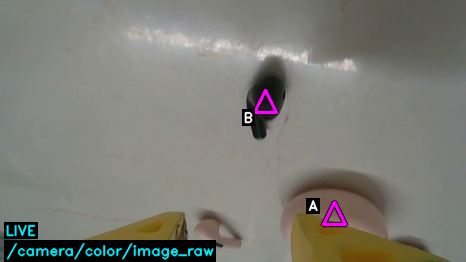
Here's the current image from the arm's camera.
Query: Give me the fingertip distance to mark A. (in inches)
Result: 2.4 inches
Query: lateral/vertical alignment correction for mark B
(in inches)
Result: Right 0.4 inches, up 1.0 inches
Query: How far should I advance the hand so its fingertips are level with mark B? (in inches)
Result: 1.3 inches
